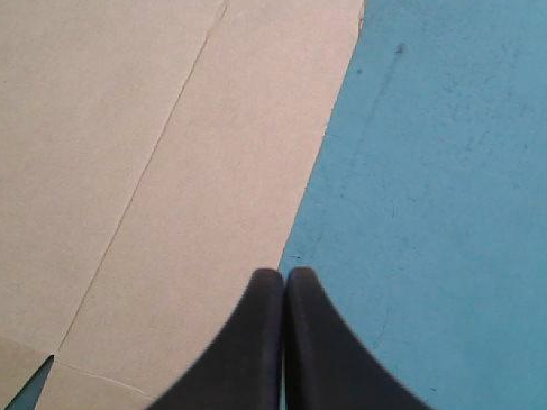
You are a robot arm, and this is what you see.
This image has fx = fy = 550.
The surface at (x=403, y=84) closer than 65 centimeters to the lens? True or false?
true

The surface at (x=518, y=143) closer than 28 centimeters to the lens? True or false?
false

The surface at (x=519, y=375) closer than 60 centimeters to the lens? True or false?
true

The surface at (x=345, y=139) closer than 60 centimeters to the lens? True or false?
true

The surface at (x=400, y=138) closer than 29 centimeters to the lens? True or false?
false

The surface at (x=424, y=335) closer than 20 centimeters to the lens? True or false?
false

